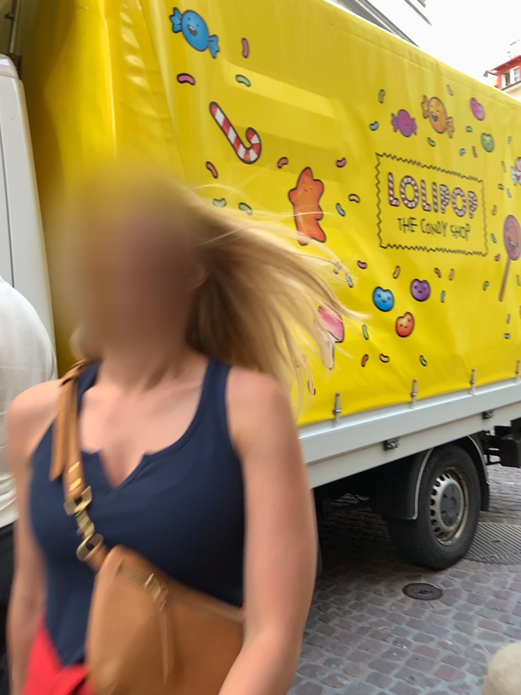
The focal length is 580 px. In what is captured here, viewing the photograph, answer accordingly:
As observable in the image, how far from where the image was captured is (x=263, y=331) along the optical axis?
79 cm

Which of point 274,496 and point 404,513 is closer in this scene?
point 274,496

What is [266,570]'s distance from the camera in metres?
0.69

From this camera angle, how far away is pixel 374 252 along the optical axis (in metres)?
2.67

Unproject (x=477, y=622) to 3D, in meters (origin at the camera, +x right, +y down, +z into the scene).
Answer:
(0.97, 1.23, 2.58)

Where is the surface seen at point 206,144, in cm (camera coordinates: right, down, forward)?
(-19, -70, 202)

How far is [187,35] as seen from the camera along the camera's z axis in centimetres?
197

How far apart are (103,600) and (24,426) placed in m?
0.31

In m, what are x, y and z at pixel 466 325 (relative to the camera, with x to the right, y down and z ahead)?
(1.15, -0.11, 3.23)

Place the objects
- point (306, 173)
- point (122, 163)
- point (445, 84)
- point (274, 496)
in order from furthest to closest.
point (445, 84)
point (306, 173)
point (122, 163)
point (274, 496)

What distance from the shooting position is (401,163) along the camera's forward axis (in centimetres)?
283

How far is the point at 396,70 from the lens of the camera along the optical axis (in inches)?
110

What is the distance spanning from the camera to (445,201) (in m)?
3.09

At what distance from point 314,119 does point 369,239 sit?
58 cm

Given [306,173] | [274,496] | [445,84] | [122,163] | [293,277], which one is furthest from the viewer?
[445,84]

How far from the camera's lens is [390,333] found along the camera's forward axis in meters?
2.74

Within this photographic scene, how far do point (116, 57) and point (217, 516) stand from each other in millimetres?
1596

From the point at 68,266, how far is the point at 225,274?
4.44ft

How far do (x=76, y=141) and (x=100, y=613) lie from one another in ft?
5.37

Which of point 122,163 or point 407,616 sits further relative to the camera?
point 407,616

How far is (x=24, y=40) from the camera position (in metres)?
2.07

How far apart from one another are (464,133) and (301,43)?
1.33 m

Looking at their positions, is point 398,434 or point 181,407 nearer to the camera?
point 181,407
